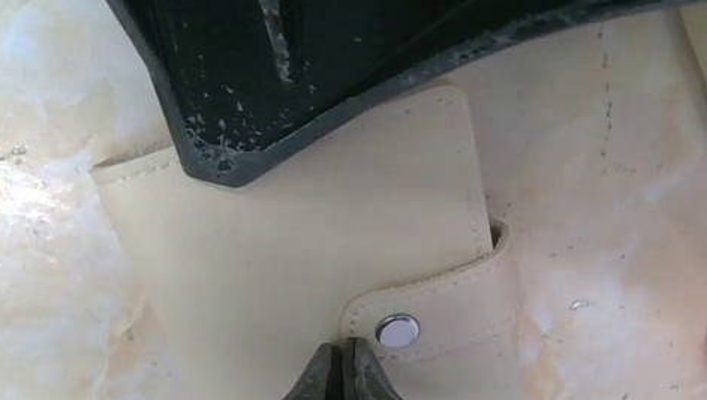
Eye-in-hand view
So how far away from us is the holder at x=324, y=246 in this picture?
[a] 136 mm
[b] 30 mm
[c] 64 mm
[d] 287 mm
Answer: [a]
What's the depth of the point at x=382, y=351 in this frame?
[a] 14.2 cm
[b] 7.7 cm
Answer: [a]
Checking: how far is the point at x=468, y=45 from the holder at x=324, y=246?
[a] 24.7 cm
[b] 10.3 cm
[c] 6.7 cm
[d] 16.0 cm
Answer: [c]
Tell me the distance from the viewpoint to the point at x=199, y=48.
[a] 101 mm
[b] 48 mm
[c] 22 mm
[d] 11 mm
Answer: [a]
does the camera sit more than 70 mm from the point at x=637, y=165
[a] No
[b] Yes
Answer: [b]
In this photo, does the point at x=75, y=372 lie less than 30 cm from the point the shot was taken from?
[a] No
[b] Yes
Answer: [b]
